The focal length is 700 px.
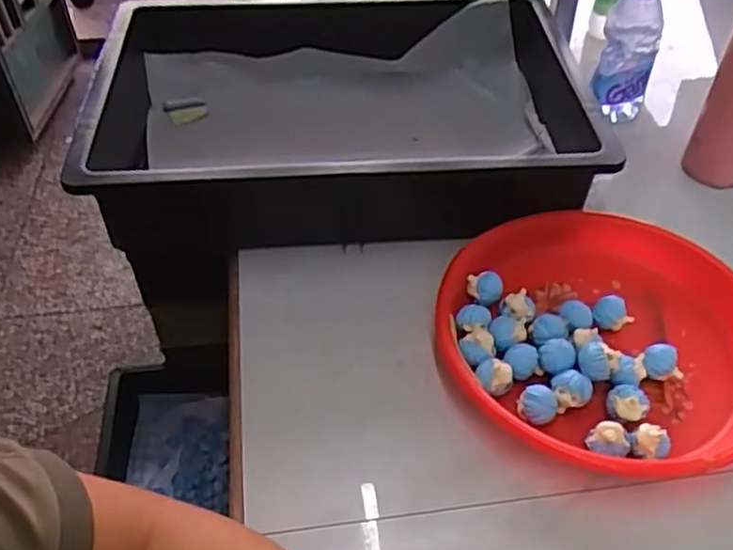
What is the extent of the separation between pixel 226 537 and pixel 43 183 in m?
1.653

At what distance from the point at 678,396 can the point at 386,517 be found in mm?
237

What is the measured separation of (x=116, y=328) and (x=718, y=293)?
1.257 meters

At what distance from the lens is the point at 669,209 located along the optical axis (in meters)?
0.684

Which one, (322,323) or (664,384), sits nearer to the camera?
(664,384)

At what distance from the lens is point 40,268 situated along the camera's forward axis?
1616mm

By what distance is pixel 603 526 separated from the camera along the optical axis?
1.449ft

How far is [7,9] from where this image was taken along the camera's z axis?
5.671 feet

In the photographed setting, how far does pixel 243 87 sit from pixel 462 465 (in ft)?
1.664

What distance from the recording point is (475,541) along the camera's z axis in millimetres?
438

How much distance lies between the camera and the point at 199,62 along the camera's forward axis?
777mm

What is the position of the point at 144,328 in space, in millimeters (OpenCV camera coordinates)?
(-472, 117, 1503)

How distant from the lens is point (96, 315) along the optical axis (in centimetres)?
152.4

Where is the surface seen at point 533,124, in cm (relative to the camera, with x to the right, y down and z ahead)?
(17.1, -15.2, 71.8)

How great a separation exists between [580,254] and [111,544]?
1.424 feet

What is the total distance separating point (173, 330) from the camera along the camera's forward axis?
4.253 ft

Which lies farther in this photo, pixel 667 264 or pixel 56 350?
pixel 56 350

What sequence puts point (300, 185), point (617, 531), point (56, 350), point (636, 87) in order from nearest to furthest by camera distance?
point (617, 531) → point (300, 185) → point (636, 87) → point (56, 350)

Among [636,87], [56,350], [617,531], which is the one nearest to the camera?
[617,531]

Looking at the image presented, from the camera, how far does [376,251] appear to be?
2.038 ft

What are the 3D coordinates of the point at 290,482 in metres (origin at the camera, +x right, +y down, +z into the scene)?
(-0.052, 0.143, 0.472)

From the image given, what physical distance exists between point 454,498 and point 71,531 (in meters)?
0.236

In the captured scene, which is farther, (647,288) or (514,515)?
(647,288)
